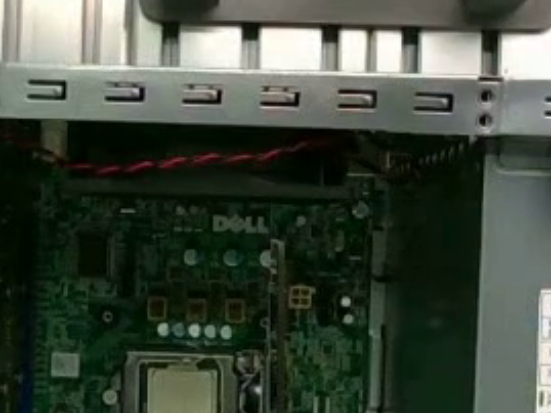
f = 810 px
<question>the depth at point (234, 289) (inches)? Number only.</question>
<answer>15.2</answer>
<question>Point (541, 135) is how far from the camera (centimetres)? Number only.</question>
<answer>23.7</answer>
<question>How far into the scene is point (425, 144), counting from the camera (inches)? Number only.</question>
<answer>12.8</answer>
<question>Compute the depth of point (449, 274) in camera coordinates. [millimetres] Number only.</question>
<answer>286</answer>
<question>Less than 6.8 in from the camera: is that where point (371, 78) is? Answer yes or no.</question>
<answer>No.</answer>
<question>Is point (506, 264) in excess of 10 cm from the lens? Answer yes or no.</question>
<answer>Yes.</answer>
